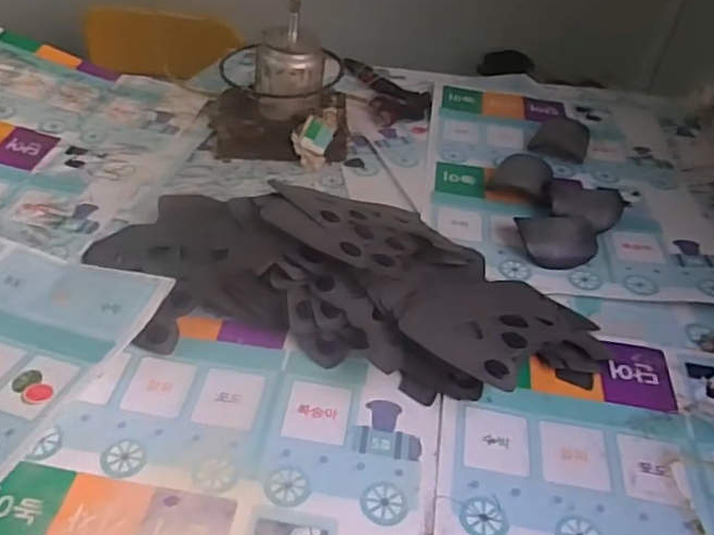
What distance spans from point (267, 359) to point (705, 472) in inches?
17.09

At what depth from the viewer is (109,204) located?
866 millimetres

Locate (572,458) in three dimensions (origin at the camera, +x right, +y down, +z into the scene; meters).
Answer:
(0.201, 0.180, 0.634)

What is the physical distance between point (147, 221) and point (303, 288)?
26.4 cm

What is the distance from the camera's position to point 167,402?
25.06 inches

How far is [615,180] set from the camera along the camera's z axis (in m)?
1.033

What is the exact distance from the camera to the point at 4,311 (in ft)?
2.270

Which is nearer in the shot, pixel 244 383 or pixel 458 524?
pixel 458 524

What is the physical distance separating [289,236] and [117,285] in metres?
0.201

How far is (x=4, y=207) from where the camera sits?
2.757 feet

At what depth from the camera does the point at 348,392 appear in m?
0.659

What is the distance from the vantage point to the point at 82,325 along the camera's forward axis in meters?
0.666

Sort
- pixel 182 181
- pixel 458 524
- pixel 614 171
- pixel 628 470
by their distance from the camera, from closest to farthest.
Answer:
pixel 458 524
pixel 628 470
pixel 182 181
pixel 614 171

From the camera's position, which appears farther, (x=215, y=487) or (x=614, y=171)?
(x=614, y=171)

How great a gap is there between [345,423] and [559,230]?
407 mm

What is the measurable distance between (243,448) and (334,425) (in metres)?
0.088

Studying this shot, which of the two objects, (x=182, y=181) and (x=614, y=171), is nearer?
(x=182, y=181)

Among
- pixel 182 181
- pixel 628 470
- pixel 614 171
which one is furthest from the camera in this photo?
pixel 614 171

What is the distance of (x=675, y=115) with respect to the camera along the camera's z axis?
1.145 m

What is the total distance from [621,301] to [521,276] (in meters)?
0.120

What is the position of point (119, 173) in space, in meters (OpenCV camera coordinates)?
(-0.347, -0.136, 0.932)

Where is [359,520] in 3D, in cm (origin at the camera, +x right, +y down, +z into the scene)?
(0.0, 21.3, 56.0)

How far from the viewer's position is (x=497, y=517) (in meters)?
0.576
